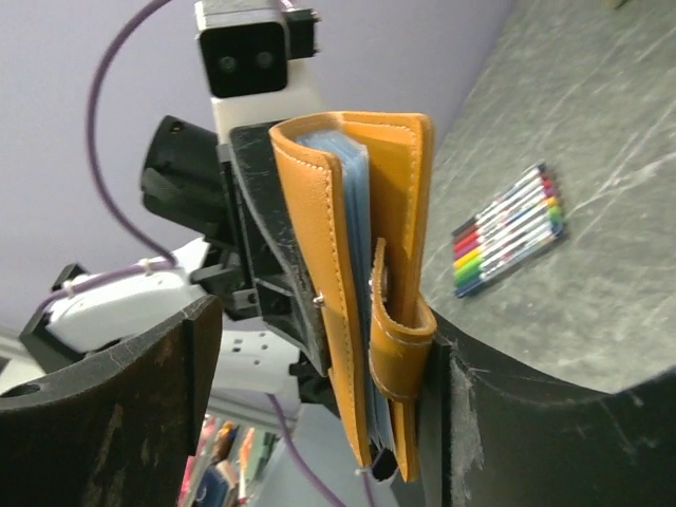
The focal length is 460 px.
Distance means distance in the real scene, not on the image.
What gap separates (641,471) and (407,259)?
6.7cm

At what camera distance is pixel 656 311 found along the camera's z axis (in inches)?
12.79

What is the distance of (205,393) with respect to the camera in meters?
0.129

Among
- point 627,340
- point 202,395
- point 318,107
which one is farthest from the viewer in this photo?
point 627,340

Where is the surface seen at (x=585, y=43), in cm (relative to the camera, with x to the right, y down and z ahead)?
(27.6, -23.4, 51.2)

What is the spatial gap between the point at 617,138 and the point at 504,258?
148 mm

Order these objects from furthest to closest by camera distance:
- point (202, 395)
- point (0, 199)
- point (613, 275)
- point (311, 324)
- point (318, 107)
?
1. point (0, 199)
2. point (613, 275)
3. point (318, 107)
4. point (311, 324)
5. point (202, 395)

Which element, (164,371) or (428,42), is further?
(428,42)

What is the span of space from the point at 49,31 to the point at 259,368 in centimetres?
54.6

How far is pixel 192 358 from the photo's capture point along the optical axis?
4.55 inches

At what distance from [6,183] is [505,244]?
697 mm

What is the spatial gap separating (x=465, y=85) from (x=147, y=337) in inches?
29.46

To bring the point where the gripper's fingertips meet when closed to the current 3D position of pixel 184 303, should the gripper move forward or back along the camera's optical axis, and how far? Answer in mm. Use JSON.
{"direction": "forward", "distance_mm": 233}

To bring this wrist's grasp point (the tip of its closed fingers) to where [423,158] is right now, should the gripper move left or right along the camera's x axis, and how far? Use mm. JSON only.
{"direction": "right", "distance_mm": 26}

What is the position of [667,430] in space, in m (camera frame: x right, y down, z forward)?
(0.027, 0.015, 0.038)

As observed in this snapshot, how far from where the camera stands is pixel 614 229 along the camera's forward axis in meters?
0.383

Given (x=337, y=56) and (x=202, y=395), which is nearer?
(x=202, y=395)

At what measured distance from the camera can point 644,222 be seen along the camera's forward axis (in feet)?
1.181

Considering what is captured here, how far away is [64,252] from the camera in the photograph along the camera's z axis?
27.79 inches

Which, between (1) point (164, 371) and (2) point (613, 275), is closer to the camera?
(1) point (164, 371)

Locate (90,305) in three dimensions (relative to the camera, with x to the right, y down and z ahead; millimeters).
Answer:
(-221, 47, 401)

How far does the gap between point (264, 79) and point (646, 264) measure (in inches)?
12.08

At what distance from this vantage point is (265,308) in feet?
0.772

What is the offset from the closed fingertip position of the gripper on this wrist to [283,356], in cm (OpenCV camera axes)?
(-4.7, 8.8, 32.0)

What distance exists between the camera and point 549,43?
58.0 cm

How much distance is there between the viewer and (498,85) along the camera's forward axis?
657 mm

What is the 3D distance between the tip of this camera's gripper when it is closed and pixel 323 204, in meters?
0.050
